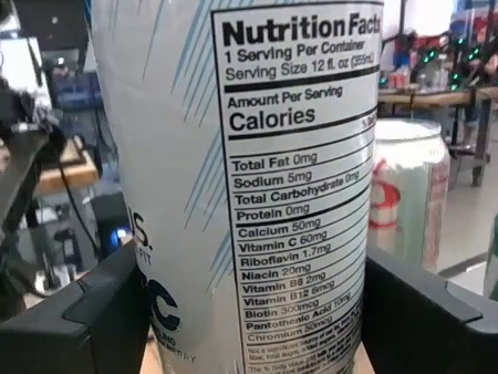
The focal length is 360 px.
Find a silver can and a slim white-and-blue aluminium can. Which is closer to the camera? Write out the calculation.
Silver can: at (412, 159), depth ≈ 19.9 cm
Slim white-and-blue aluminium can: at (238, 75), depth ≈ 5.3 cm
Comparison: 5.3 < 19.9
Closer to the camera: slim white-and-blue aluminium can
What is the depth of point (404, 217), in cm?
20.9
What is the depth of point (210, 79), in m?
0.05
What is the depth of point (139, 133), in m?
0.06
